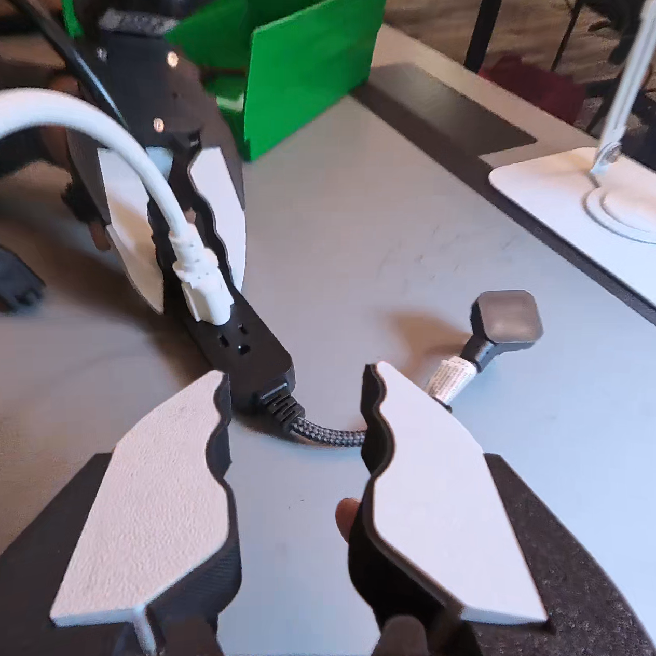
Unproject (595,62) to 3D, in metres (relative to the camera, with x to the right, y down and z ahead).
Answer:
(1.731, -1.686, 3.174)

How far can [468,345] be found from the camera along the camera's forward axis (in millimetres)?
240

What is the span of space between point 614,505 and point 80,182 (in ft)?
1.089

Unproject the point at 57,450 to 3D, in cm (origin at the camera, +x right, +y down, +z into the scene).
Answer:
(-14.3, 6.5, 20.3)

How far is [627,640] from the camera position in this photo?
0.054 m

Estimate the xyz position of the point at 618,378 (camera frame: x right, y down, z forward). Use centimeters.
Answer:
(18.2, 3.5, 27.4)

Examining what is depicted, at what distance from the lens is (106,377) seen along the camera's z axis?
9.40 inches

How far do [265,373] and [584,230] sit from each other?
314 millimetres

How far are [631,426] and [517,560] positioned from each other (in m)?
0.234

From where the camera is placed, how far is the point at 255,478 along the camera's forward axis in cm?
20.3

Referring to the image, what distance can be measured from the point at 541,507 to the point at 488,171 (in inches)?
17.03

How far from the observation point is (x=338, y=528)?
184 millimetres

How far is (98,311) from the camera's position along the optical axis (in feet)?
0.904

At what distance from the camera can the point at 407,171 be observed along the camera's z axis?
440mm

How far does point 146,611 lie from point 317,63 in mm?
499

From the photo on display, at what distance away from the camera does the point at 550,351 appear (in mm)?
285

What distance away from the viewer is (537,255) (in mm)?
359
